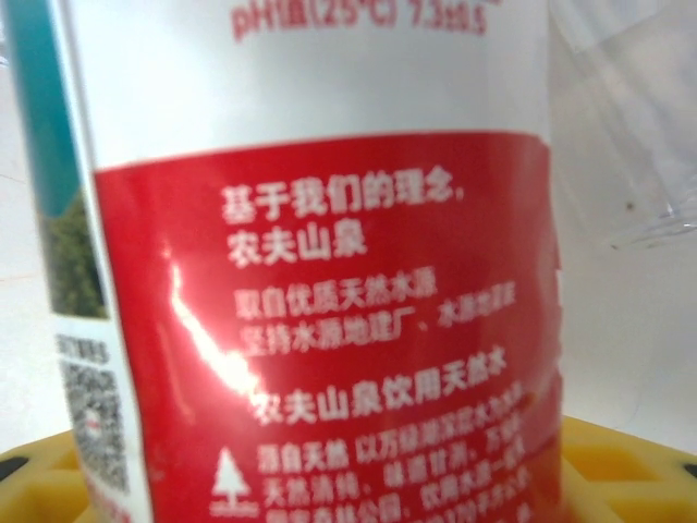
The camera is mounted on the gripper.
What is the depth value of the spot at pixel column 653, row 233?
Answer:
0.152 metres
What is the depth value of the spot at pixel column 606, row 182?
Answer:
0.154 metres
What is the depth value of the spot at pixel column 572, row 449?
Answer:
0.068 metres
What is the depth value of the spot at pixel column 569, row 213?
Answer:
0.155 metres
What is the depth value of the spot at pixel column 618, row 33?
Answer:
0.157 metres
